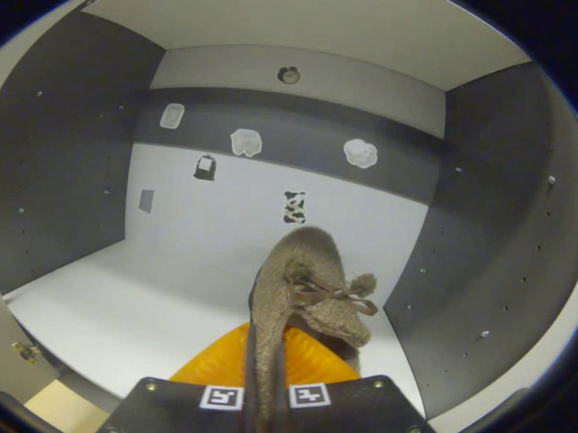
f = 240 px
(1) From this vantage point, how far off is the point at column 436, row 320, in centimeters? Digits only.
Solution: 20.4
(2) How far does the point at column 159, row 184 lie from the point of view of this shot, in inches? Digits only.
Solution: 13.2
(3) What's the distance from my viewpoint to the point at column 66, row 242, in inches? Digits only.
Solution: 8.4
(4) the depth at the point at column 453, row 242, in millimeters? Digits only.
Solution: 229
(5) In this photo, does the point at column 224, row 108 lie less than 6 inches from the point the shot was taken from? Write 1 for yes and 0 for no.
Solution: 0
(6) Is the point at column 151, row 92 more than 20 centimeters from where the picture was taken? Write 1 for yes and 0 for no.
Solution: 1
